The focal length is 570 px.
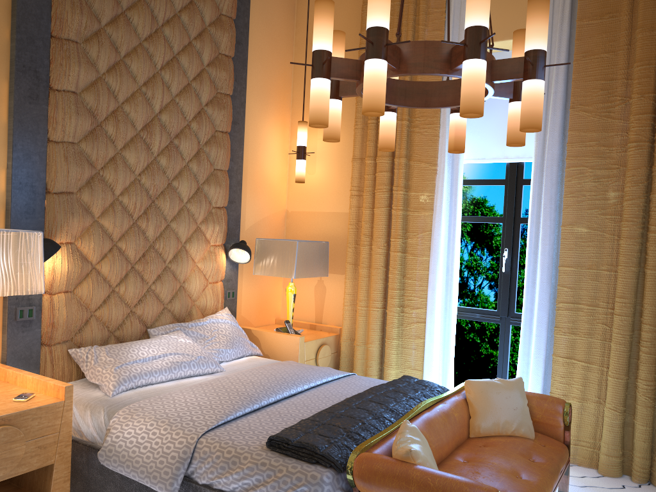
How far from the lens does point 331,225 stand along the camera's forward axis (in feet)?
16.6

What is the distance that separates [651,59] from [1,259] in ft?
12.6

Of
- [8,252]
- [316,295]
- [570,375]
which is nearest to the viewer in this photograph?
[8,252]

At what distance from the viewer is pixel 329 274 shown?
5060 millimetres

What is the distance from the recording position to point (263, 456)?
2420 mm

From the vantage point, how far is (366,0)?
4628 mm

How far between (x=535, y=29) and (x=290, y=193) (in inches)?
128

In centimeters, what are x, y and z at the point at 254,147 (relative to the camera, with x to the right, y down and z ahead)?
(-63, -94, 486)

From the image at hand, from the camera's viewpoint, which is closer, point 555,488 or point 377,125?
point 555,488

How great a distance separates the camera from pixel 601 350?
12.4 ft

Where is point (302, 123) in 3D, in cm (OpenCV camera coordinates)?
(-22, -117, 492)

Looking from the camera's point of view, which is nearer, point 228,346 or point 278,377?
point 278,377

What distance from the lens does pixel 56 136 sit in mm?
3247

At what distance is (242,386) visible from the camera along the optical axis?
3172 mm

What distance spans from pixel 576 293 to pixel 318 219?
7.39 ft

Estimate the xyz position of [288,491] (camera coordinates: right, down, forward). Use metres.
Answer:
(-0.16, 0.94, 2.29)

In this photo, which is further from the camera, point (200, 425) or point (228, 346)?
point (228, 346)

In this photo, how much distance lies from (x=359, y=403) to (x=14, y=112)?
241cm

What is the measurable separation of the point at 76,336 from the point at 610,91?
374 centimetres

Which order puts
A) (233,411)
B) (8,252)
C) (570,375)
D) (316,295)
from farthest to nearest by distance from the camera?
(316,295), (570,375), (233,411), (8,252)

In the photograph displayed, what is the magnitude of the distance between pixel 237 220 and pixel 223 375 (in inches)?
56.1

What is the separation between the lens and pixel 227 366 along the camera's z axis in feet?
13.0

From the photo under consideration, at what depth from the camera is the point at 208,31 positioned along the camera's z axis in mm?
4204
